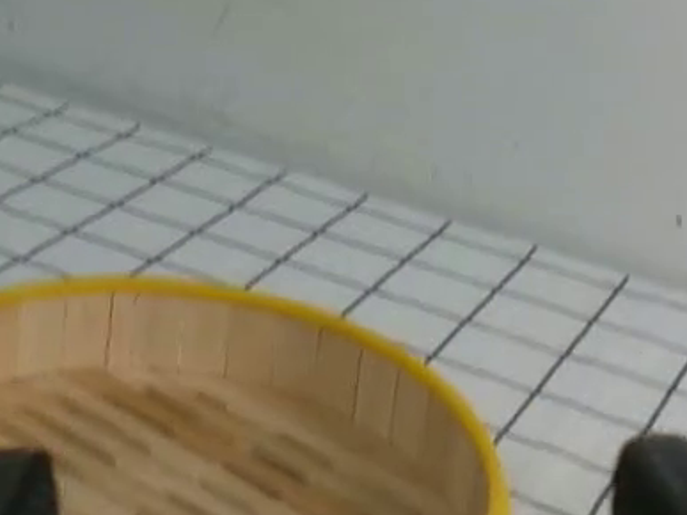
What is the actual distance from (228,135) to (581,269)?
0.718 ft

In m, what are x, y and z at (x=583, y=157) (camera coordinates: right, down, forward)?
(0.120, -0.051, 0.813)

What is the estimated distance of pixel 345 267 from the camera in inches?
31.36

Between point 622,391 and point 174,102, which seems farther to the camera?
point 174,102

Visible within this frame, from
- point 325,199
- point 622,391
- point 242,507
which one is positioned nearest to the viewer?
point 242,507

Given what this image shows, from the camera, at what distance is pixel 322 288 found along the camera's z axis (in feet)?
2.536

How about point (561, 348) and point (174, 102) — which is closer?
point (561, 348)

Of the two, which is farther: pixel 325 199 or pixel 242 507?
pixel 325 199

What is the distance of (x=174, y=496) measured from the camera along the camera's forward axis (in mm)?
555

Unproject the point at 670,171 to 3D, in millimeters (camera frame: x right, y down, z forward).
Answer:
(159, -42, 794)

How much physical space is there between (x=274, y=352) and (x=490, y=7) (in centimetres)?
27.1

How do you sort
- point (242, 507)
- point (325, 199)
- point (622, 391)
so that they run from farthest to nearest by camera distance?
point (325, 199)
point (622, 391)
point (242, 507)

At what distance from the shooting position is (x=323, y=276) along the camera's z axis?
78.6 cm

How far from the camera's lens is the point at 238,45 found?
88.7cm

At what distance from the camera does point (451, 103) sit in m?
0.836

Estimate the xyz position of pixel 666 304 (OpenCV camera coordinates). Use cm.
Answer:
(15.7, 2.2, 79.8)

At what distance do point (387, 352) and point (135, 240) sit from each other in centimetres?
24.5

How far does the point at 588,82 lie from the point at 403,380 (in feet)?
0.880

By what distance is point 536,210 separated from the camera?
838 millimetres

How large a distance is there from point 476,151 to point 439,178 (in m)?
0.028

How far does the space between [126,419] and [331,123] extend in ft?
1.048

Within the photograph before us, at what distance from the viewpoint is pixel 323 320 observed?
60.5cm

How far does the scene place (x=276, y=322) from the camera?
0.611 meters
